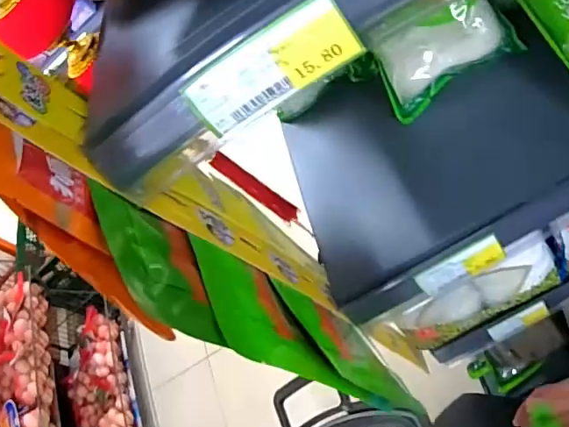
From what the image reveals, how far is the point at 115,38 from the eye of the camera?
33.6 cm

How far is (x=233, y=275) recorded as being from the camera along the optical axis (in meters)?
0.350

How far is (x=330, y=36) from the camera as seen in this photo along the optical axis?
0.811 ft

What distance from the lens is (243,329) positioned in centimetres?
31.4

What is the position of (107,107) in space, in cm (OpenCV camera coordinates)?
(-10.2, -5.8, 28.8)

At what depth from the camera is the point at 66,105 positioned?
303mm

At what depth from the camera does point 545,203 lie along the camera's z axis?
0.445 m

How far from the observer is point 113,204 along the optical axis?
0.283 m

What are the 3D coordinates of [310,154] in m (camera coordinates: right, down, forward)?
(0.029, -0.066, 0.609)

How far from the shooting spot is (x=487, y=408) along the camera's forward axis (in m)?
0.757

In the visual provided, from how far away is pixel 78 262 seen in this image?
0.847 ft
